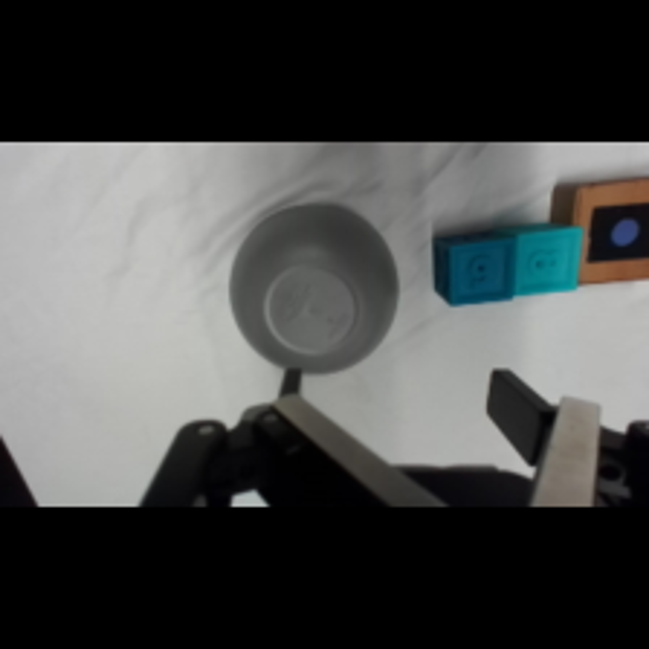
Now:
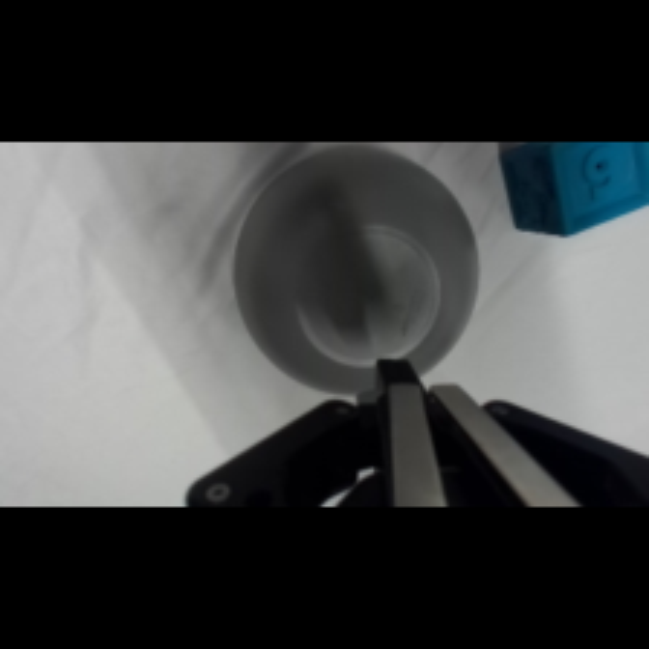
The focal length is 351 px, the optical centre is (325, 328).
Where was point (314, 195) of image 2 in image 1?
[295, 235]
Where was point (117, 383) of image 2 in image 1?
[128, 320]
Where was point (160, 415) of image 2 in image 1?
[152, 351]
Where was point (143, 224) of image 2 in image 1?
[179, 217]
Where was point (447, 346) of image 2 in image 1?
[360, 356]
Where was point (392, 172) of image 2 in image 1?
[353, 232]
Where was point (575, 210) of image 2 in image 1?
[459, 290]
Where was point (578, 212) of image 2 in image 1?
[461, 293]
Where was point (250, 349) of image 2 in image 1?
[229, 322]
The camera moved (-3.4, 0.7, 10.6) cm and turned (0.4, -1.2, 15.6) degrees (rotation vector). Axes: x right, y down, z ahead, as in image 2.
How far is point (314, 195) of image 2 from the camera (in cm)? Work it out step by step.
In image 1: (295, 235)
Lens distortion: small
Corrected for the turn = (295, 235) rotated by (-0.4, 1.2, -15.6) degrees = (279, 248)
Parallax in y = 248 - 195 = 53 px
Pixels from centre = 248 - 328 = -80 px
Depth = (focal length × move down - pixels from centre × move ahead) / parallax = (351 × 0.7 - (-80) × 10.6) / 53 = (245.7 - (-848)) / 53 = 1093.7 / 53 = 20.6 cm
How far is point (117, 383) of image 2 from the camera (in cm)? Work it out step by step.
In image 1: (128, 320)
Lens distortion: small
Corrected for the turn = (128, 320) rotated by (-0.4, 1.2, -15.6) degrees = (143, 374)
Parallax in x = 143 - 117 = 26 px
Pixels from centre = 143 - 325 = -182 px
Depth = (focal length × move right - pixels from centre × move ahead) / parallax = (351 × (-3.4) - (-182) × 10.6) / 26 = (-1193.4 - (-1929.2)) / 26 = 735.8 / 26 = 28.3 cm
